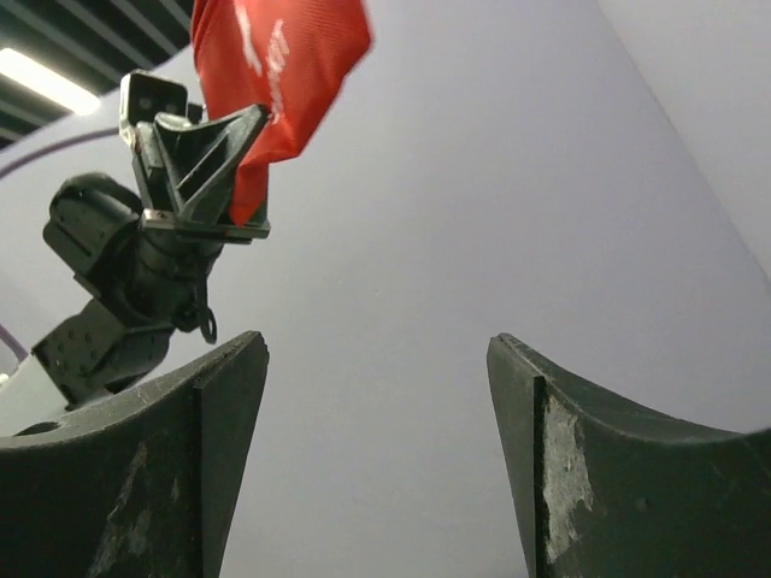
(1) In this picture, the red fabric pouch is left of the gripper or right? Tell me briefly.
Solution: Hmm, left.
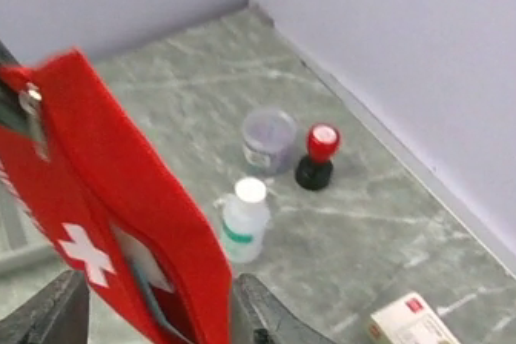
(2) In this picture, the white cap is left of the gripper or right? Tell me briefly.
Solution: Hmm, right.
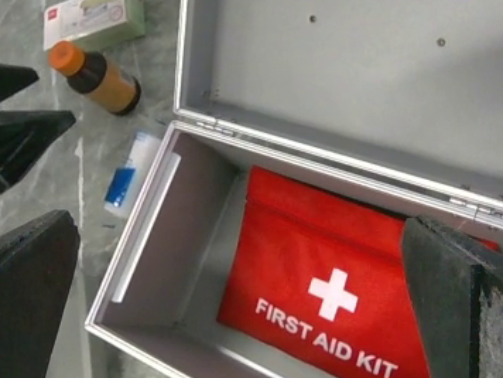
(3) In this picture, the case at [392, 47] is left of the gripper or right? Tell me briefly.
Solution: Hmm, right.
